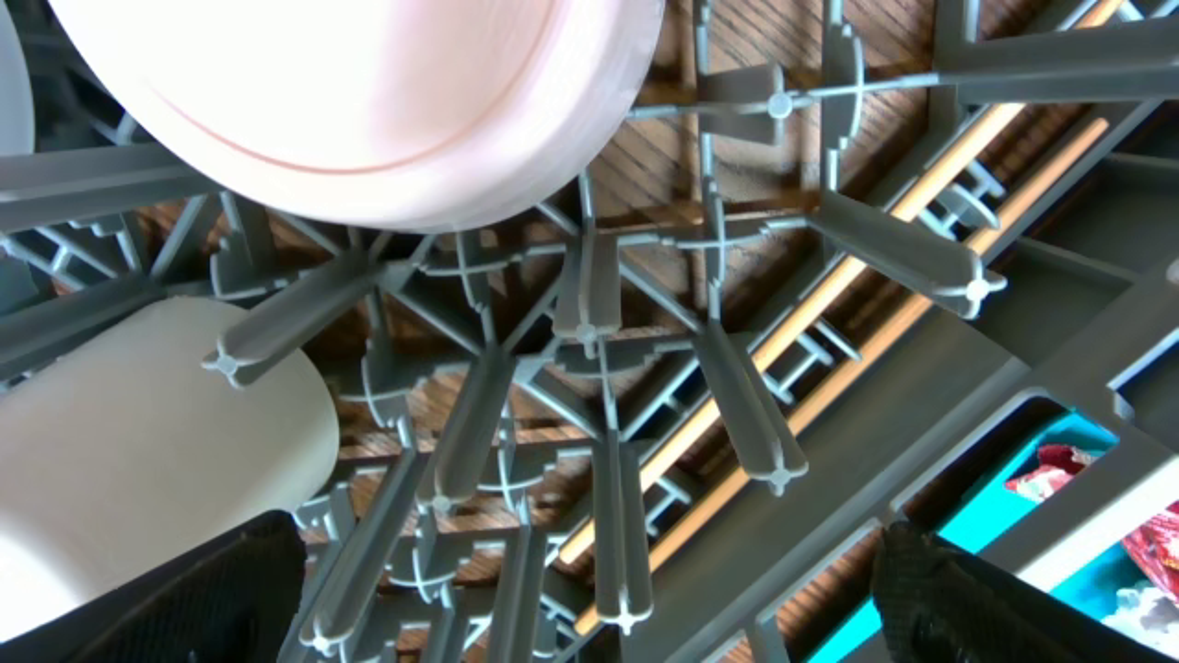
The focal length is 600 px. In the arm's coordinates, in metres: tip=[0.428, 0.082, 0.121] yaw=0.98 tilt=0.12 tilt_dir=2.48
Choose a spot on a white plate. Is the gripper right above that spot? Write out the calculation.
White plate: pixel (391, 113)
Going straight down, the gripper lands at: (587, 340)
Error right in the image ~ -0.034 m
Error up in the image ~ 0.065 m
Image right, in the arm's axes = (cos(yaw), sin(yaw)) = (cos(0.98), sin(0.98)) = (0.557, 0.830)
Image up, in the arm's axes = (-sin(yaw), cos(yaw)) = (-0.830, 0.557)
Move = error right * image right + error up * image up = -0.034 * (0.557, 0.830) + 0.065 * (-0.830, 0.557) = (-0.073, 0.008) m
New position = tip + move = (0.428, 0.082) + (-0.073, 0.008) = (0.355, 0.090) m
Length of the move = sqrt((-0.073)**2 + 0.008**2) = 0.073 m
Lined up (within 0.02 m)? 0.073 >= 0.02, so no
